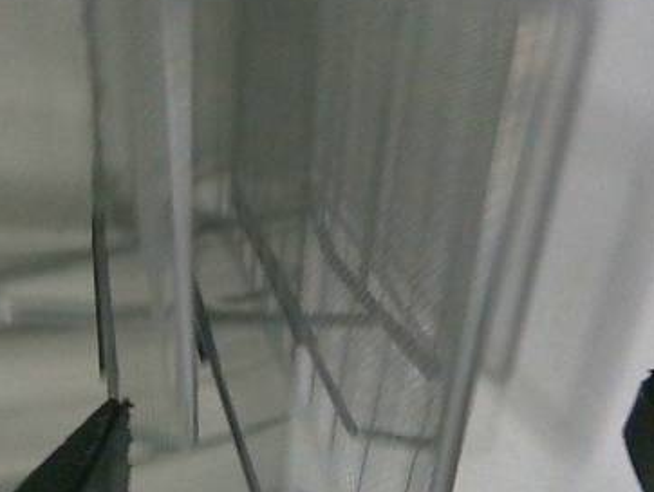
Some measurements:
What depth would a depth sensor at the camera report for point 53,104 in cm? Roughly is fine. 52 cm.
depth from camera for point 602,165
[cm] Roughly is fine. 28 cm.
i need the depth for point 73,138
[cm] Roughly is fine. 54 cm.
